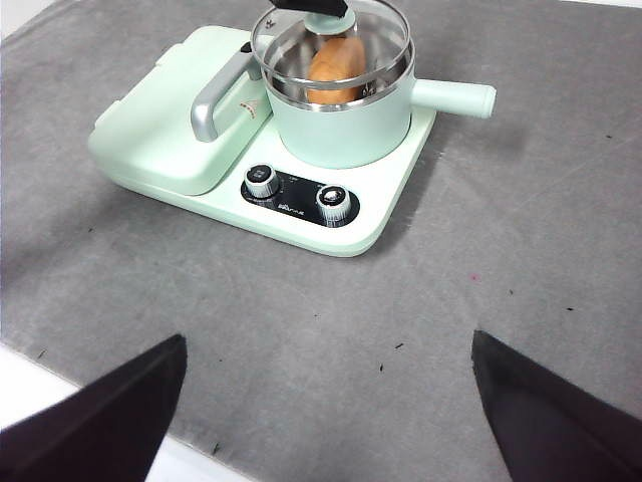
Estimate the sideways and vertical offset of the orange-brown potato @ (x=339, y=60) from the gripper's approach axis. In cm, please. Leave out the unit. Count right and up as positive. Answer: [1.0, 7.5]
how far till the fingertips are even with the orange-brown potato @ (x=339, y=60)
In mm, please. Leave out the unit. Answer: 383
